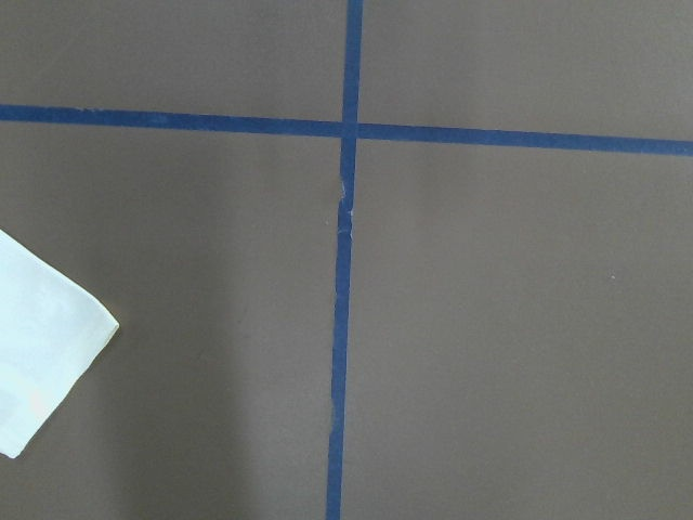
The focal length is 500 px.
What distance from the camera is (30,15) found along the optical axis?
303mm

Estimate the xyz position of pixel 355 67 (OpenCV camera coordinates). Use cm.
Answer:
(0.5, -12.2, 32.1)

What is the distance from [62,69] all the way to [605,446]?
1.453 feet

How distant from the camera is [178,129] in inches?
12.45

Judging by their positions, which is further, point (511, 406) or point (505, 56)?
point (511, 406)

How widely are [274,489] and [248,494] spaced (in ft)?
0.059

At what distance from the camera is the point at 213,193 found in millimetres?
322

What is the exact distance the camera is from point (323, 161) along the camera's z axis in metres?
0.325

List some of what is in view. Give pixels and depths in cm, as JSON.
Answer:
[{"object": "sleeve cuff", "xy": [43, 347], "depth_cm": 32.0}]

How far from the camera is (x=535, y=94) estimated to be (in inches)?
13.06

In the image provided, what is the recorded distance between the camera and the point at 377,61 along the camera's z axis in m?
0.322

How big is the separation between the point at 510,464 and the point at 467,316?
112 millimetres

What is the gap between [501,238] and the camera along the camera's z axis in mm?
339

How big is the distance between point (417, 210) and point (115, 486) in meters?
0.273

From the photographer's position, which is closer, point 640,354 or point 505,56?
point 505,56

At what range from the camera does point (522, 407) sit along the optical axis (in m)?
0.351

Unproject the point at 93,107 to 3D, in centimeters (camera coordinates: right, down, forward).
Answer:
(-15.8, -9.4, 31.1)
